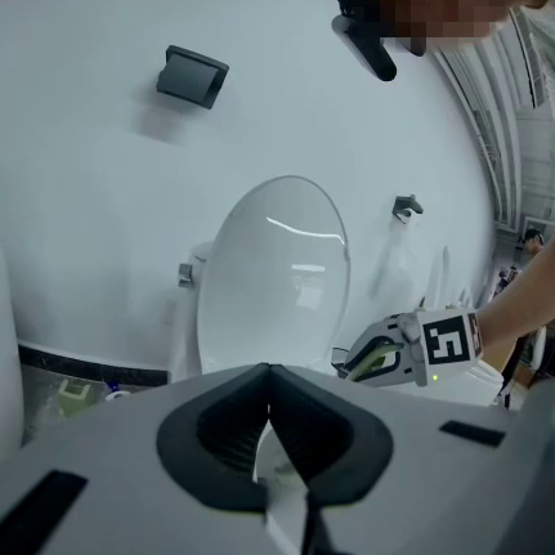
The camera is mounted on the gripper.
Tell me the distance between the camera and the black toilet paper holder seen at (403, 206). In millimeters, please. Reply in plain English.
The camera is separated from the black toilet paper holder seen at (403, 206) by 855 millimetres.
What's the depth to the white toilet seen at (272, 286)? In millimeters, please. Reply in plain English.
In this image, the depth of the white toilet seen at (272, 286) is roughly 383 millimetres.
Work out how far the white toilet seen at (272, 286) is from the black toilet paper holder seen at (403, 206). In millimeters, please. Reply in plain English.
The distance from the white toilet seen at (272, 286) to the black toilet paper holder seen at (403, 206) is 926 millimetres.
